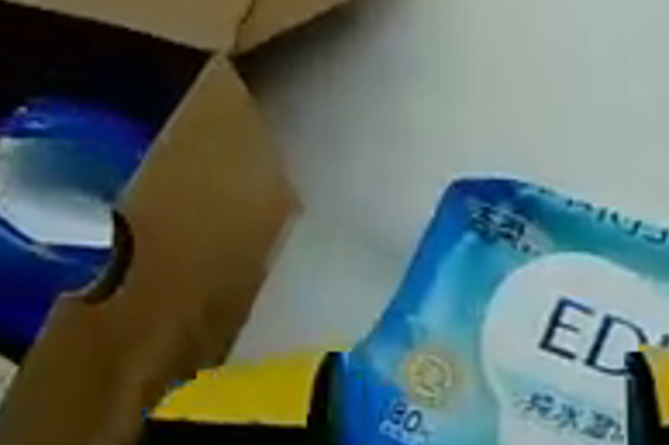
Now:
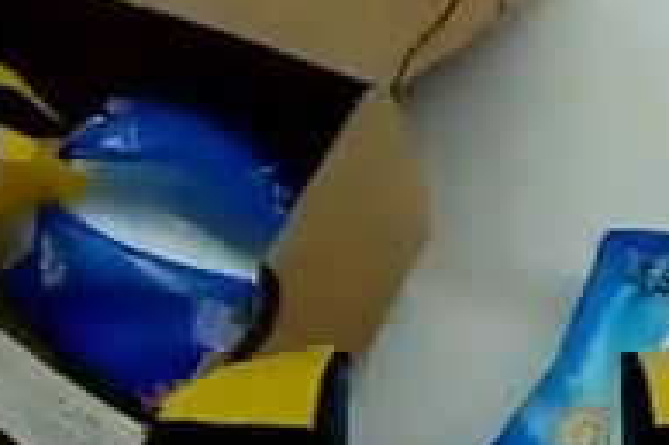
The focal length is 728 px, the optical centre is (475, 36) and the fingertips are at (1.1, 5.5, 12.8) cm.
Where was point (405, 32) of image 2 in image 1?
[239, 6]
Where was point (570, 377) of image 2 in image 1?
[410, 317]
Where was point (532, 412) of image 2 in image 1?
[374, 349]
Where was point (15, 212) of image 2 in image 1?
out of view
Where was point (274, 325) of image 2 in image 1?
[126, 275]
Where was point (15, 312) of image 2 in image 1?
out of view
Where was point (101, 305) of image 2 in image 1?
[14, 285]
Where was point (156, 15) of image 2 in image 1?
[48, 13]
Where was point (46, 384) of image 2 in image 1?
out of view
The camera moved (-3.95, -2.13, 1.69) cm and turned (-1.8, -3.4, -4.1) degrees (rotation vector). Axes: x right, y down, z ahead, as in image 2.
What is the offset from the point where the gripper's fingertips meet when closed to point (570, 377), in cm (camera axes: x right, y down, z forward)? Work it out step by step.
Match in image 1: (410, 317)
Lens distortion: too large to triangulate
Depth ≈ 18.8 cm
Right of the camera ≈ 2.7 cm
Down from the camera ≈ 9.6 cm
From the fingertips = (right, down, depth) - fingertips = (2.7, 9.6, 18.8) - (1.1, 5.5, 12.8) = (1.6, 4.1, 6.0) cm
Between the fingers? no
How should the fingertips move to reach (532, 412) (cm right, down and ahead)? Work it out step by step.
Match in image 1: (374, 349)
Lens distortion: too large to triangulate
Depth ≈ 17.9 cm
Right of the camera ≈ 1.6 cm
Down from the camera ≈ 10.3 cm
From the fingertips = (right, down, depth) - fingertips = (1.6, 10.3, 17.9) - (1.1, 5.5, 12.8) = (0.5, 4.8, 5.1) cm
Between the fingers? no
